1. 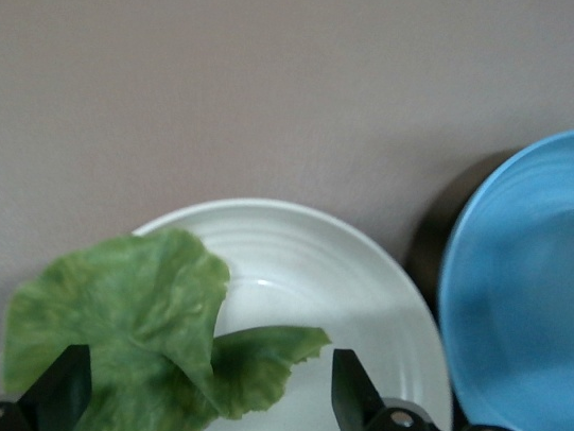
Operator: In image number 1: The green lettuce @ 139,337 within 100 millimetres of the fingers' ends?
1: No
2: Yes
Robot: 2
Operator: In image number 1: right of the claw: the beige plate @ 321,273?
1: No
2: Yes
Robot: 2
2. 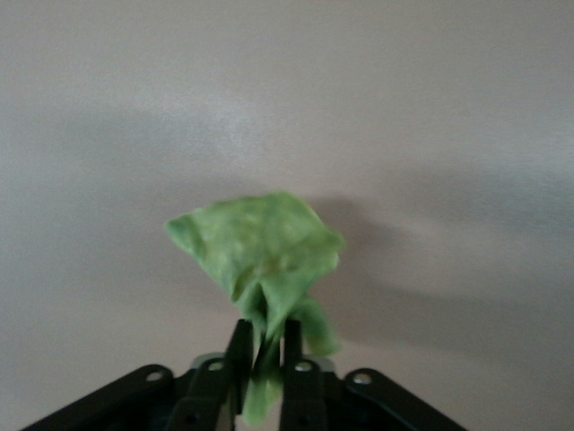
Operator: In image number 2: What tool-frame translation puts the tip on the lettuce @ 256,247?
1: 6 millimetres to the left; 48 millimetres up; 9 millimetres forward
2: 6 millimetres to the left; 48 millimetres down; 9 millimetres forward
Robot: 1
